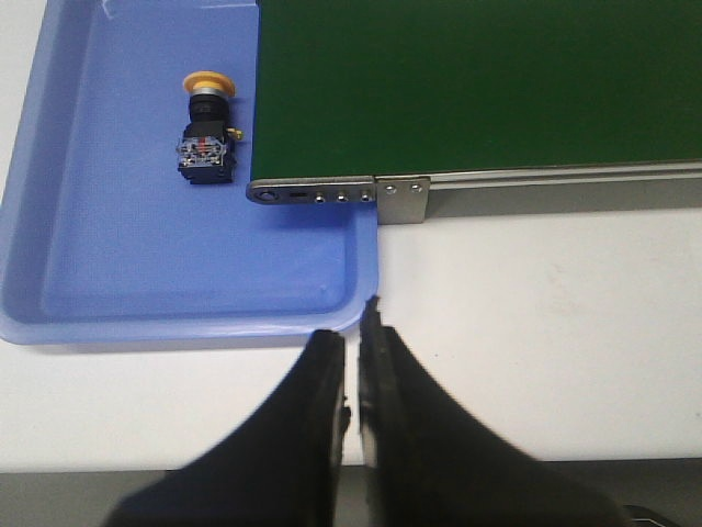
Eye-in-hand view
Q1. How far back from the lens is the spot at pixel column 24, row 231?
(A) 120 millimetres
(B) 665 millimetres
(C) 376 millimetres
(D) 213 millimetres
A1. C

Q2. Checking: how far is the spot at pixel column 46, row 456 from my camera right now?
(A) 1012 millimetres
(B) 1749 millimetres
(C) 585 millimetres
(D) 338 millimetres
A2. D

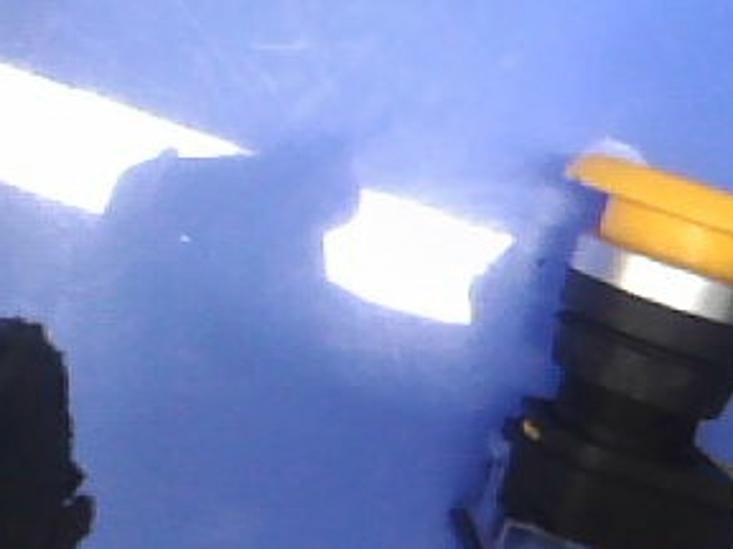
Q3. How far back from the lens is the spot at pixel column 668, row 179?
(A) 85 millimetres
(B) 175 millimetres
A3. B

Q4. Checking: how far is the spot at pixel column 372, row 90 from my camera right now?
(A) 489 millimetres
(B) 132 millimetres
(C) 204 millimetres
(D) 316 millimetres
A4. C

